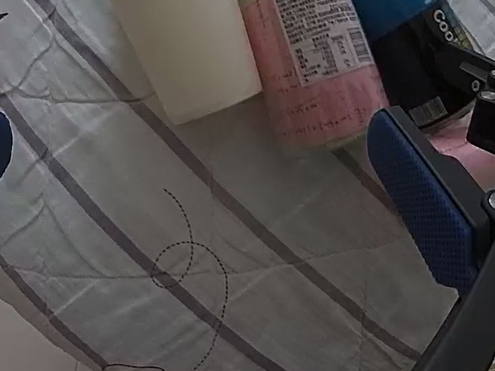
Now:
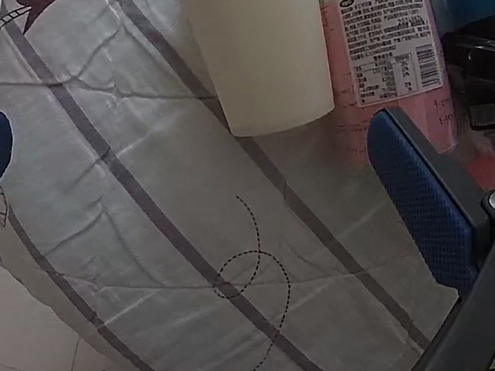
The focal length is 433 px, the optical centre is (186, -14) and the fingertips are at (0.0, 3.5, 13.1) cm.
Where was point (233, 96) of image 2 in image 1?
[166, 88]
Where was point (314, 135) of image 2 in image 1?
[237, 126]
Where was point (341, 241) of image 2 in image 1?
[274, 232]
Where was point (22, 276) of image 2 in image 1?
out of view
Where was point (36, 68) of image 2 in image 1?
out of view
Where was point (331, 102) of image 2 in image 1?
[258, 85]
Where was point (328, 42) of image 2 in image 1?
[254, 33]
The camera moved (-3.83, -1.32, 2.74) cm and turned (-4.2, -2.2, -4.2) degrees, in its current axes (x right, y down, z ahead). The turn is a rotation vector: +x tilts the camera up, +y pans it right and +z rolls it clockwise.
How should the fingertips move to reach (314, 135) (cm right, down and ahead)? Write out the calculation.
Same point in image 1: (237, 126)
Lens distortion: too large to triangulate
Depth ≈ 22.5 cm
Right of the camera ≈ 7.2 cm
Down from the camera ≈ 8.4 cm
Offset = (right, down, depth) − fingertips = (7.2, 8.4, 22.5) − (0.0, 3.5, 13.1) = (7.2, 4.9, 9.4) cm
Between the fingers? no
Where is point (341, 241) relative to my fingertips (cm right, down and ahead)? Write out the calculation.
Same point in image 1: (274, 232)
Lens distortion: too large to triangulate
Depth ≈ 20.4 cm
Right of the camera ≈ 8.9 cm
Down from the camera ≈ 14.6 cm
Offset = (right, down, depth) − fingertips = (8.9, 14.6, 20.4) − (0.0, 3.5, 13.1) = (8.9, 11.1, 7.3) cm
Between the fingers? no
